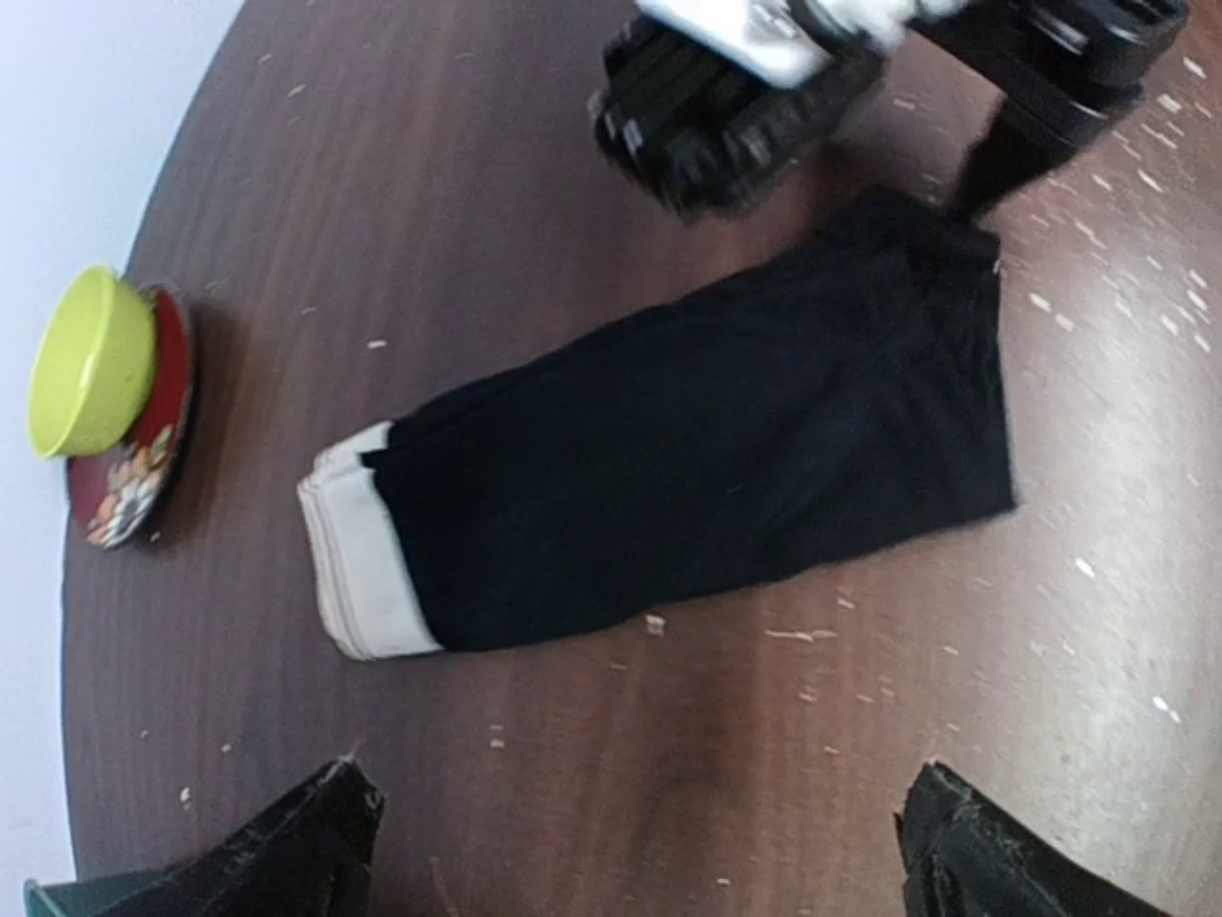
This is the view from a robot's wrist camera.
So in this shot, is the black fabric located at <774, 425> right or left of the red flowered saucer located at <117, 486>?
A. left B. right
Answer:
B.
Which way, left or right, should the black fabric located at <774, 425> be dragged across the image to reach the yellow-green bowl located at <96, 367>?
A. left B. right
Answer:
A.
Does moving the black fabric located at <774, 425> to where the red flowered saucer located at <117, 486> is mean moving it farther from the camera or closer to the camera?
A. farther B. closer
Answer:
A.
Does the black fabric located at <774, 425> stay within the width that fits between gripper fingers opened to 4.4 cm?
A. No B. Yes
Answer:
A.
